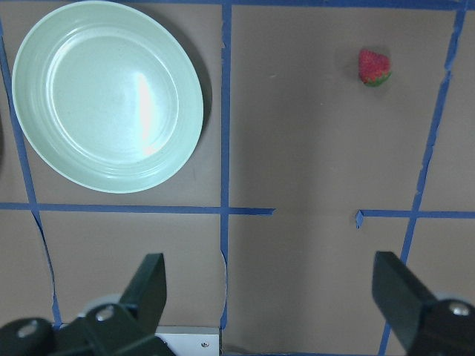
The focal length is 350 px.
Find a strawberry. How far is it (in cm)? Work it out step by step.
Position in the image: (373, 64)
Opposite edges: (374, 52), (374, 86)
Size in the image = 86 - 52 = 34 px
Actual size: about 3.4 cm
Distance = focal length * actual size / size in the image = 350 * 3.4 / 34 = 35.0 cm
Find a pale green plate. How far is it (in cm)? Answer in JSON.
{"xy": [107, 98], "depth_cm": 37.9}
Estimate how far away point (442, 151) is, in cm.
40.7
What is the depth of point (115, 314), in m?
0.099
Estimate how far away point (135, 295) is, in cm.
11.0
